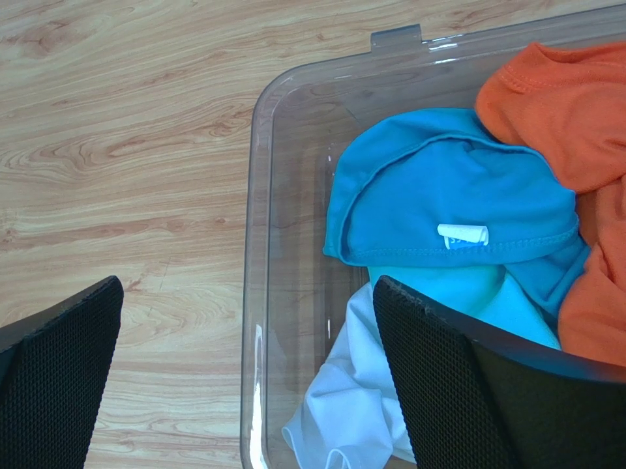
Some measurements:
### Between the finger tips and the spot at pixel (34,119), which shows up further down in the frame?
the finger tips

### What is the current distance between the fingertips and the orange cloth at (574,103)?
23.5 cm

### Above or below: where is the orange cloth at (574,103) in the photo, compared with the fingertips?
above

